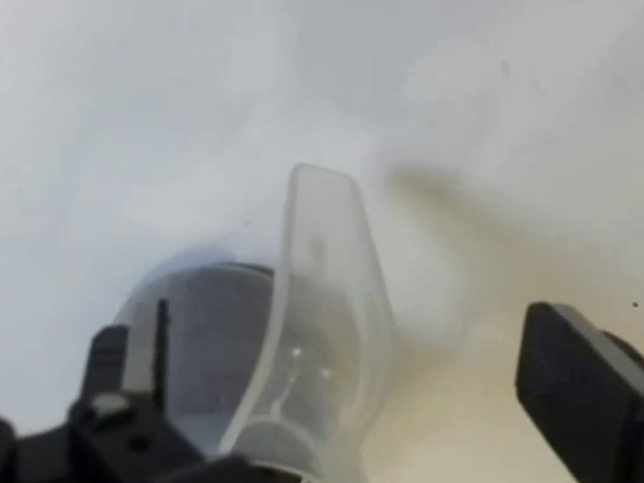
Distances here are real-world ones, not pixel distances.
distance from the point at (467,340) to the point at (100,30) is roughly 15 cm
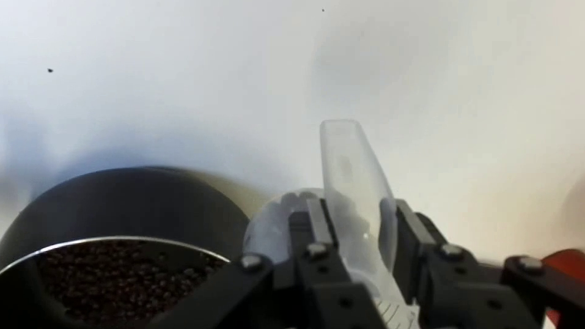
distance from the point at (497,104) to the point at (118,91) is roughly 33 cm
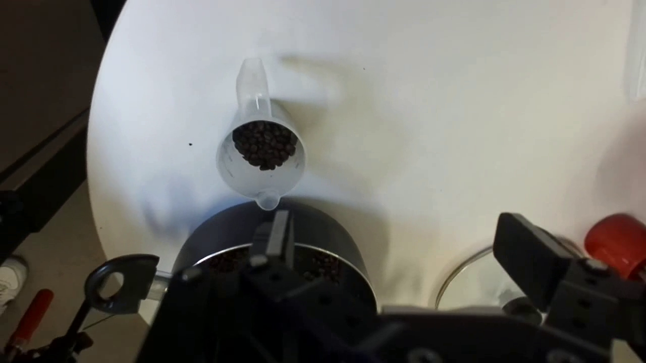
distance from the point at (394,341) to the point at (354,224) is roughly 42 cm
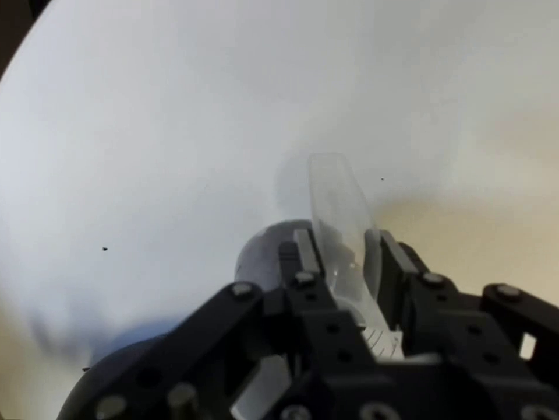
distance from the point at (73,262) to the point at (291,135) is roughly 19 cm
